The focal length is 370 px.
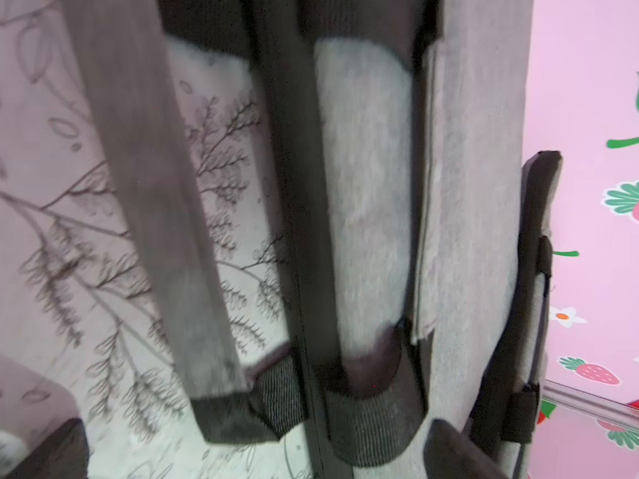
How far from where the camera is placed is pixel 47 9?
6.9 cm

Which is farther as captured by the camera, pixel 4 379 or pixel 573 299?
pixel 573 299

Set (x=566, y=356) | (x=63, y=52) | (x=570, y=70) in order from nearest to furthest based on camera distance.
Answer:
(x=63, y=52)
(x=570, y=70)
(x=566, y=356)

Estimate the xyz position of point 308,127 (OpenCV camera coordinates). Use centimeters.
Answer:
(-0.4, -2.9, 10.2)

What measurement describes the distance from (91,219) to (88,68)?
0.03 m

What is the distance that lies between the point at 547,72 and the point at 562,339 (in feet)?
1.80

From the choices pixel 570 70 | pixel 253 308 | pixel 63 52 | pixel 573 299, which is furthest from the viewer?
pixel 573 299

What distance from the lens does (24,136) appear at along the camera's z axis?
70mm

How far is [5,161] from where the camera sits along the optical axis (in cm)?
6.8

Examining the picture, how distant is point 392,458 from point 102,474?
0.346ft

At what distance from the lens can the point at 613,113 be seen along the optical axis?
45.3 cm

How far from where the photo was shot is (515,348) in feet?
1.15

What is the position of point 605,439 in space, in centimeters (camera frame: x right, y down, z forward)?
(56.3, 37.2, 87.2)

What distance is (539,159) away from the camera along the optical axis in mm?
381

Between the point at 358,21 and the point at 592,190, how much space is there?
1.828ft

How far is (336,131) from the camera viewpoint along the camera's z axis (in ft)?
0.34

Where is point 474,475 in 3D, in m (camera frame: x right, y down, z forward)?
(0.029, 0.043, 0.081)

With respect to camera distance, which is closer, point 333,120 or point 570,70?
point 333,120

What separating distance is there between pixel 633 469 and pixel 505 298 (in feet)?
2.48

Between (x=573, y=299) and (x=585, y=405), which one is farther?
(x=585, y=405)

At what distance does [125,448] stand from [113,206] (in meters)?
0.07

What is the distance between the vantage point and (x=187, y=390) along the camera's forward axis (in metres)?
0.12

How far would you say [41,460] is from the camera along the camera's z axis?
7.1cm
